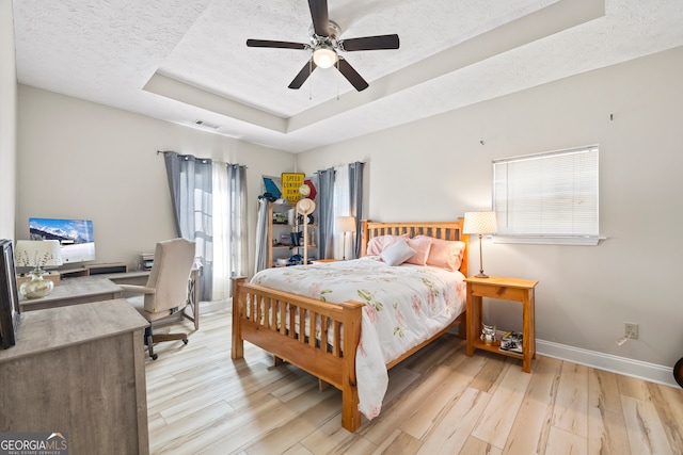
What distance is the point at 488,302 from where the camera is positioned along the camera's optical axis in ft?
10.3

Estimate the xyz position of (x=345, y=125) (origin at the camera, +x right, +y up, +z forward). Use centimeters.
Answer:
(5, 140, 397)

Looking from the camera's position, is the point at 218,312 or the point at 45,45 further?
the point at 218,312

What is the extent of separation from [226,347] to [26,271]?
6.36ft

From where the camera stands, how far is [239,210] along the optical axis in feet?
14.8

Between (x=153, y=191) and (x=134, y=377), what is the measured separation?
9.99 ft

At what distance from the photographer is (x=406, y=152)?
3910 millimetres

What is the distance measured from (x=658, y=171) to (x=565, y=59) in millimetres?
1163

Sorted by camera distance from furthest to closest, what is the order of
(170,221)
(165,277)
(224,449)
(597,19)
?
(170,221) > (165,277) > (597,19) > (224,449)

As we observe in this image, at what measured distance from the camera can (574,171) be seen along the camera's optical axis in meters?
2.69

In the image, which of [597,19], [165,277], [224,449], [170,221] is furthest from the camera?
[170,221]

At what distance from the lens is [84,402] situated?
1.19m

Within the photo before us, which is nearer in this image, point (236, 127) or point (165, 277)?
point (165, 277)

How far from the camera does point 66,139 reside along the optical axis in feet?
10.1

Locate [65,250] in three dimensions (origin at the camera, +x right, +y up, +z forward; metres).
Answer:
(-2.75, -0.23, 2.91)

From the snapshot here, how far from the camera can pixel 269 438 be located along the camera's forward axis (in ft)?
5.51

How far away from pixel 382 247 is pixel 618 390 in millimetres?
2381

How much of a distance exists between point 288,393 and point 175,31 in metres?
2.78

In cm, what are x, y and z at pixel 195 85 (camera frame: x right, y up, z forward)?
(-164, 160, 329)

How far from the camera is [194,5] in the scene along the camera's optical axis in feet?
6.24

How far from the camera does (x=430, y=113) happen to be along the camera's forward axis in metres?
3.58

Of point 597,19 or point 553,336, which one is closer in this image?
point 597,19

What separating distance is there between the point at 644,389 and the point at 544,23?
281 cm
